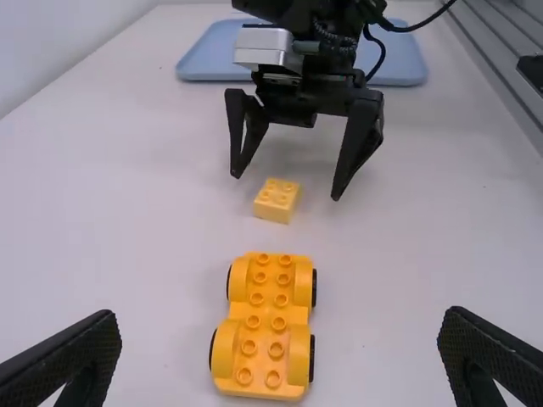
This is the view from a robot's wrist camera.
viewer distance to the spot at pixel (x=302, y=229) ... 29 cm.
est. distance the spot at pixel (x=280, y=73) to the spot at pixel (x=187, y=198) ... 14 cm.
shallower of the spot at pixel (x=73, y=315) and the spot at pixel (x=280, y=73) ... The spot at pixel (x=73, y=315).
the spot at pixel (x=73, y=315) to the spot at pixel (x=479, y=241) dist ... 32 cm.
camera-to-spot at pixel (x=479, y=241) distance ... 27 cm.
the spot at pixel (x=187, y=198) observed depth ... 32 cm.
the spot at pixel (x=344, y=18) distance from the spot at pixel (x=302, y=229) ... 18 cm.
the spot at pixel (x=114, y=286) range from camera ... 25 cm.
